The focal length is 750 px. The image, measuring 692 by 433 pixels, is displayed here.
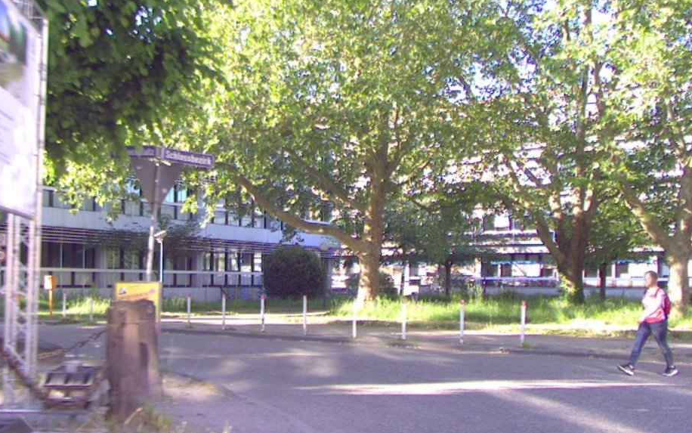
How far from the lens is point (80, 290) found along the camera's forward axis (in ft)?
114

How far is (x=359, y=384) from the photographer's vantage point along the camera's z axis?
10.2 meters

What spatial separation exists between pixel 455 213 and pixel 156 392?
1267 inches

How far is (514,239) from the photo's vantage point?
69098 millimetres

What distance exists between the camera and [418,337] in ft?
56.3

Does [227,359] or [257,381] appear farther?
[227,359]

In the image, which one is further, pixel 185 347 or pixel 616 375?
pixel 185 347

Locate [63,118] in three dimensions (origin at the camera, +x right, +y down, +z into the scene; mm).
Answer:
(-3394, -1150, 8745)

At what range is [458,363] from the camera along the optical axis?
1264cm

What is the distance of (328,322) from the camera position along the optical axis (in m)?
22.9

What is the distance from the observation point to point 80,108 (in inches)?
361

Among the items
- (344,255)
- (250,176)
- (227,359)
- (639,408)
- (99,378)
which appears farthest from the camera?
(344,255)

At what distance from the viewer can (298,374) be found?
36.3 feet

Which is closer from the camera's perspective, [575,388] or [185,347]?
[575,388]

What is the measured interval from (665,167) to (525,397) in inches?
1115

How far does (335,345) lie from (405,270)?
52.3 meters

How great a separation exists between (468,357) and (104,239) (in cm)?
2415

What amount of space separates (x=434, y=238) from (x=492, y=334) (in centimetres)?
2363

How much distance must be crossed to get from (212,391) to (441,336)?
9.38 m

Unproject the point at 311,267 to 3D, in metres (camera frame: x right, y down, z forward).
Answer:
(-2.02, 2.87, 43.08)

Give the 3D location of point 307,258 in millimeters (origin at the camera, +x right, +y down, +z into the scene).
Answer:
(-2293, 2362, 43362)

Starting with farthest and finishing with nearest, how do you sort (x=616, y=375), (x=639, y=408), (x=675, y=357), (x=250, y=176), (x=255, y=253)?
(x=255, y=253)
(x=250, y=176)
(x=675, y=357)
(x=616, y=375)
(x=639, y=408)

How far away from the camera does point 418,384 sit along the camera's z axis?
1022cm
